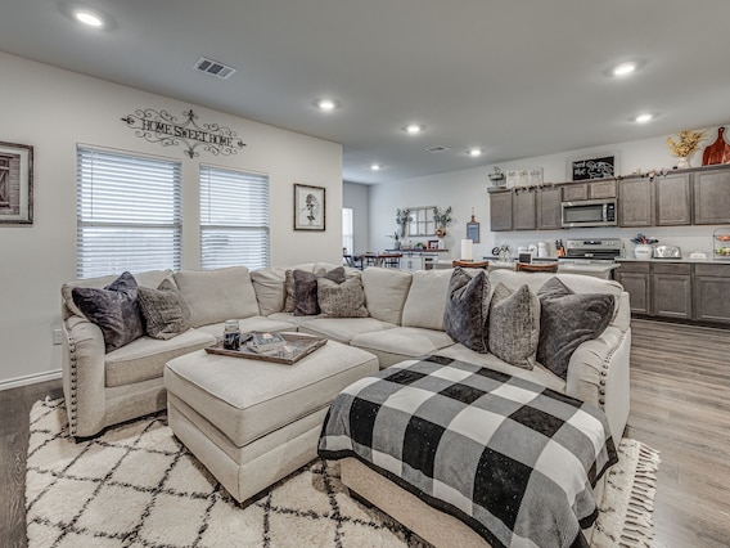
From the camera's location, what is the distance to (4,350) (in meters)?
3.14

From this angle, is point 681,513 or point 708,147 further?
point 708,147

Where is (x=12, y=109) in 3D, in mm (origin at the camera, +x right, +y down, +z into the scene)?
(-2969, -1381, 3154)

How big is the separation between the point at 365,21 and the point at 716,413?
3.70 metres

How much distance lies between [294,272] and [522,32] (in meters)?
2.82

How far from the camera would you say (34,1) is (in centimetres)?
244

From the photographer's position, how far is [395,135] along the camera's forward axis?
542 centimetres

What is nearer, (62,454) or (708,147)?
(62,454)

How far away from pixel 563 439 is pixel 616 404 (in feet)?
3.02

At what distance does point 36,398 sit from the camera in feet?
9.62

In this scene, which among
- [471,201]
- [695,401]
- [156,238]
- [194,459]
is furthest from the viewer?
[471,201]

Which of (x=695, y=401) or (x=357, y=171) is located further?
(x=357, y=171)

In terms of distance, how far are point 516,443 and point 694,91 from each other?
15.6ft

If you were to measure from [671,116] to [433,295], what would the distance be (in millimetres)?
4313

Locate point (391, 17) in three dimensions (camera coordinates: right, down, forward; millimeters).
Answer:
(189, -1816, 2621)

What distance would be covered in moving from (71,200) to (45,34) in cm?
132

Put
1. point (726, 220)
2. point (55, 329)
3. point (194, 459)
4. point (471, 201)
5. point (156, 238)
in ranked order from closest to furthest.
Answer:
point (194, 459) < point (55, 329) < point (156, 238) < point (726, 220) < point (471, 201)

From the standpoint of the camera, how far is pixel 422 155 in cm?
658

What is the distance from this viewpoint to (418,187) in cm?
864

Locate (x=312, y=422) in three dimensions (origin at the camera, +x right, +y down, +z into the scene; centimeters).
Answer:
(-27, 78, 195)

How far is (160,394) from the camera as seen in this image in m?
2.56

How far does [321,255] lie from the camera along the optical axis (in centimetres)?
557

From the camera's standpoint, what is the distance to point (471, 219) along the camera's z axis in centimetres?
772
